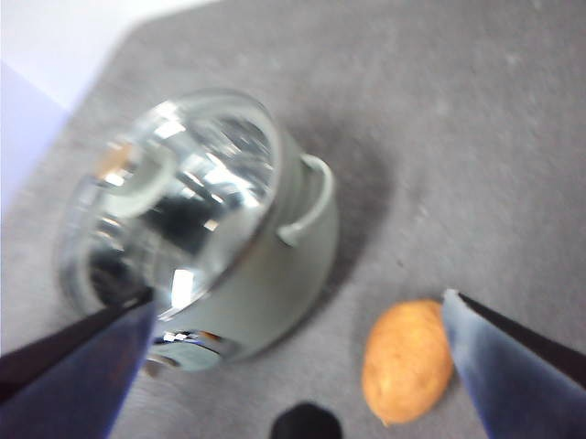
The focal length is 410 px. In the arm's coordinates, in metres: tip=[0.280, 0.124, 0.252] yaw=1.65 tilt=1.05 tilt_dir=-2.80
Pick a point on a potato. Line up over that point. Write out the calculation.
Potato: pixel (407, 361)
Where the gripper would land: (414, 412)
Gap right in the picture ≈ 0.003 m
Gap up in the picture ≈ 0.028 m
Picture right, in the arm's axes = (cos(yaw), sin(yaw)) = (cos(1.65), sin(1.65)) = (-0.079, 0.997)
Picture up, in the arm's axes = (-sin(yaw), cos(yaw)) = (-0.997, -0.079)
Move = gap right × picture right + gap up × picture up = 0.003 × (-0.079, 0.997) + 0.028 × (-0.997, -0.079) = (-0.028, 0.001) m
Target = tip + move = (0.280, 0.124) + (-0.028, 0.001) = (0.252, 0.125) m
Length of the move = √((-0.028)² + 0.001²) = 0.028 m
Lined up already (within 0.02 m)? 0.028 ≥ 0.02, so no
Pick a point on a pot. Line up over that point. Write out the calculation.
Pot: pixel (257, 293)
Where the gripper would land: (414, 412)
Gap right in the picture ≈ -0.096 m
Gap up in the picture ≈ 0.080 m
Picture right, in the arm's axes = (cos(yaw), sin(yaw)) = (cos(1.65), sin(1.65)) = (-0.079, 0.997)
Picture up, in the arm's axes = (-sin(yaw), cos(yaw)) = (-0.997, -0.079)
Move = gap right × picture right + gap up × picture up = -0.096 × (-0.079, 0.997) + 0.080 × (-0.997, -0.079) = (-0.072, -0.102) m
Target = tip + move = (0.280, 0.124) + (-0.072, -0.102) = (0.208, 0.022) m
Length of the move = √((-0.072)² + (-0.102)²) = 0.125 m
Lined up already (within 0.02 m)? 0.125 ≥ 0.02, so no
